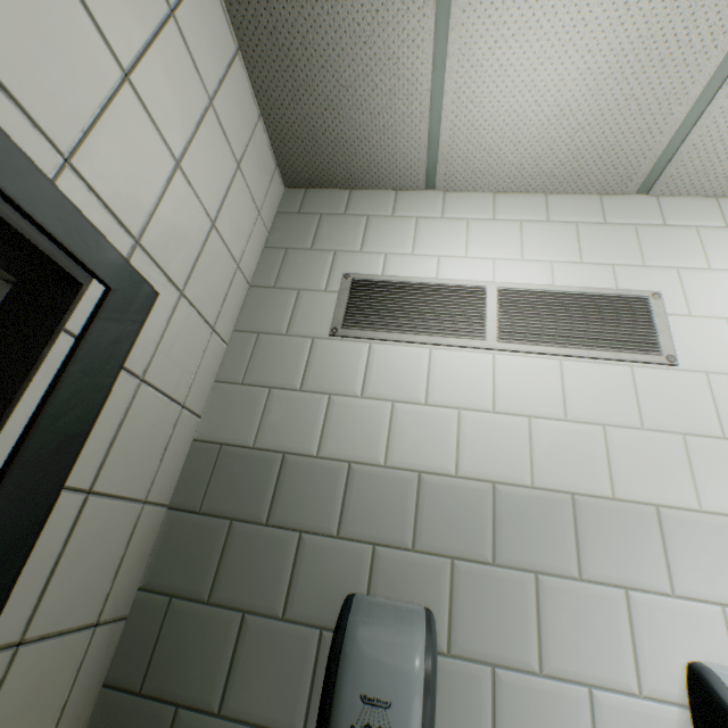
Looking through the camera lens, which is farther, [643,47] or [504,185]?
[504,185]

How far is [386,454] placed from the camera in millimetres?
1317

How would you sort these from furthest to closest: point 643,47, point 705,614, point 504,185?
point 504,185
point 643,47
point 705,614

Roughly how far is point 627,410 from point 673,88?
4.00 feet

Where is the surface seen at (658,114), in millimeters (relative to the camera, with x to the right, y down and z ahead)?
(1168, -991, 1445)

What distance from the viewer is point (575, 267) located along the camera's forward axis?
160 centimetres

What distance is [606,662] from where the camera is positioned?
100 cm

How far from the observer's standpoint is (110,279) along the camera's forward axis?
3.15ft

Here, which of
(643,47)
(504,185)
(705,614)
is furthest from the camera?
(504,185)

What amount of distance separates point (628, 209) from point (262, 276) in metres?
1.77

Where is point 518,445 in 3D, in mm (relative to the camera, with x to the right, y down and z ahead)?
(545, 287, 1286)

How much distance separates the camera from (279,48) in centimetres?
145

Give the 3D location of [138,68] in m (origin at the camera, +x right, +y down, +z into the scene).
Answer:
(-0.62, -0.81, 1.00)

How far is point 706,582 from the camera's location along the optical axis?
3.48 ft

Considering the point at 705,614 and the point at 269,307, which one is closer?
the point at 705,614

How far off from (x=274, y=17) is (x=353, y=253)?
90cm

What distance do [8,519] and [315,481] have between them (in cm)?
79

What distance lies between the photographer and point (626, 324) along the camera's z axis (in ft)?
4.73

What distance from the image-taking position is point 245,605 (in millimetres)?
1146

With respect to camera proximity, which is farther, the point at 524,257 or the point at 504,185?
the point at 504,185

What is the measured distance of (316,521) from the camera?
124cm

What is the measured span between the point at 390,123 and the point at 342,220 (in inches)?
18.7

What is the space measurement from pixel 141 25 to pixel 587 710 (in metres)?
2.20
